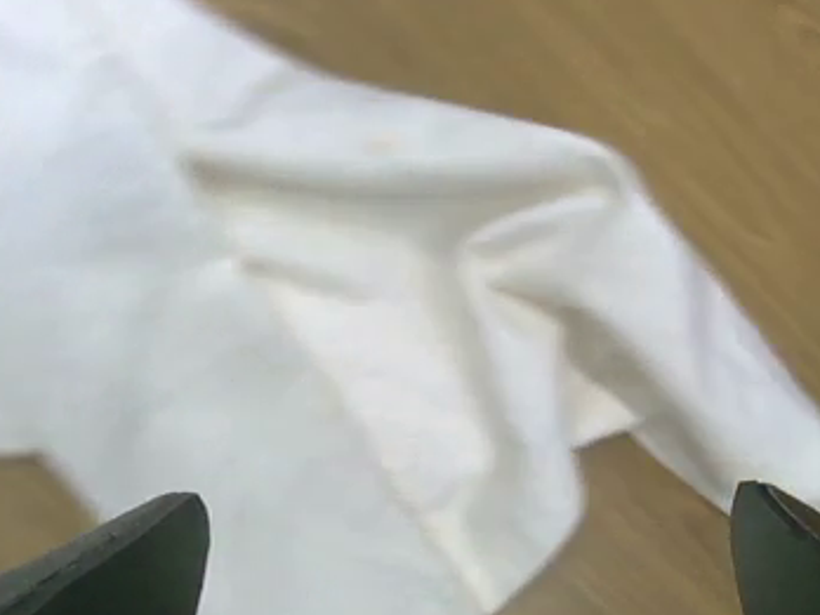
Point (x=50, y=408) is 0 inches above the floor.
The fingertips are 7 inches off the floor.
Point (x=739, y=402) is 1 inch above the floor.
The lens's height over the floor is 13 inches.
